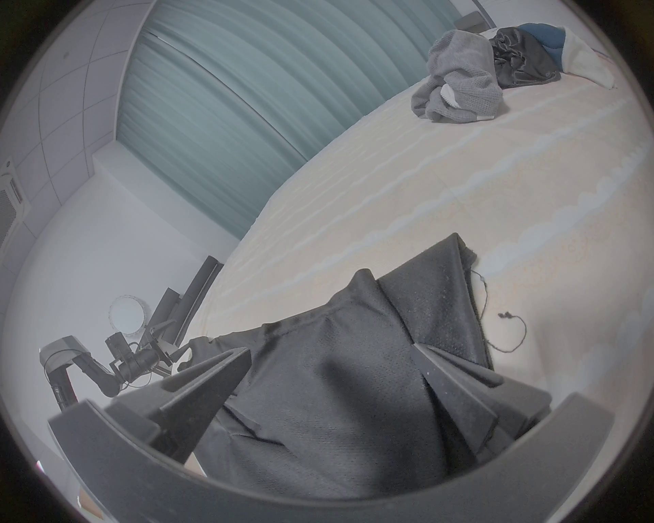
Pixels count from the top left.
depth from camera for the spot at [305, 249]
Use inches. 10.4in
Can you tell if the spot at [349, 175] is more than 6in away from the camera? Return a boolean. True
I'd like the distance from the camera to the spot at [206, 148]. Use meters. 1.352m
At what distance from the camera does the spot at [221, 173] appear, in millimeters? 1571mm
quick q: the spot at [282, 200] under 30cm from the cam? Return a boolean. False
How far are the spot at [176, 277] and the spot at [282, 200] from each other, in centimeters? 204.3cm
